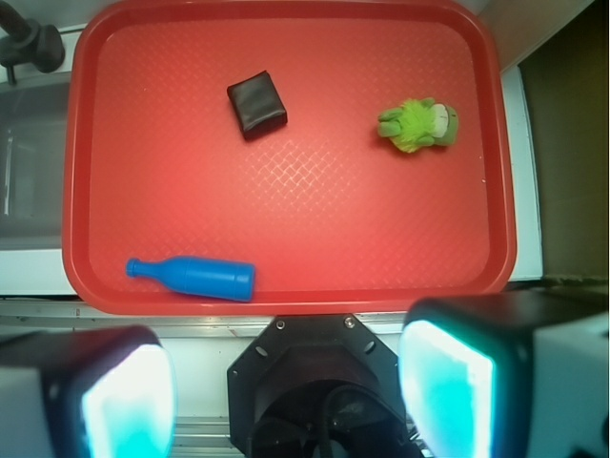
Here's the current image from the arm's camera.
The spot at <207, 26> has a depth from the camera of 30.4cm.
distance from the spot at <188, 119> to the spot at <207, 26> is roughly 10.0cm
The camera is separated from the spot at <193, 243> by 29.1cm.
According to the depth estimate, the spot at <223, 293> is 26.9cm from the camera.
